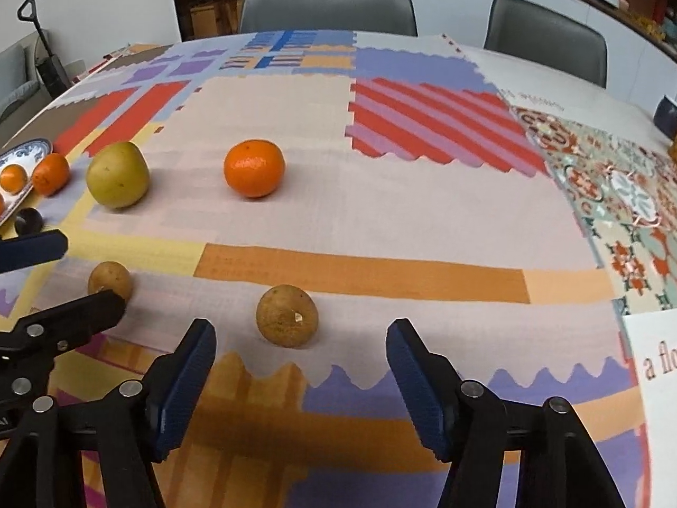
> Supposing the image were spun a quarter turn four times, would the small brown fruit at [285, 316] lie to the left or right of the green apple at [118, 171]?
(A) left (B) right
(B)
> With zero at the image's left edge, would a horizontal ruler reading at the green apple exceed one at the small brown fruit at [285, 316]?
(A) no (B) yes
(A)
